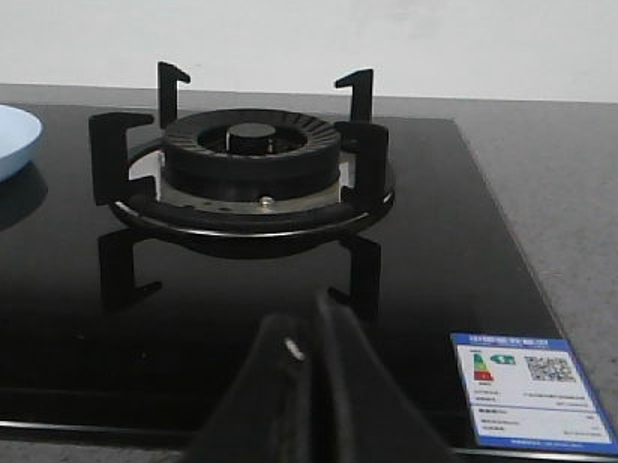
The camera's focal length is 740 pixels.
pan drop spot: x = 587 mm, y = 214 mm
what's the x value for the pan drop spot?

the x value for the pan drop spot is 587 mm.

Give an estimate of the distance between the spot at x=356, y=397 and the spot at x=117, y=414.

7.5 inches

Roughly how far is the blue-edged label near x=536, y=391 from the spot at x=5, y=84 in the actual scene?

24.5 inches

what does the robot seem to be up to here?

working around a kitchen stove

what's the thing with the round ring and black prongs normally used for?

it's used for heating pots and pans when cooking.

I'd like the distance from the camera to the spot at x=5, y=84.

28.4 inches

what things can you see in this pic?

a gas stove burner, a sticker label, part of a light blue dish, a countertop and a dark gripper

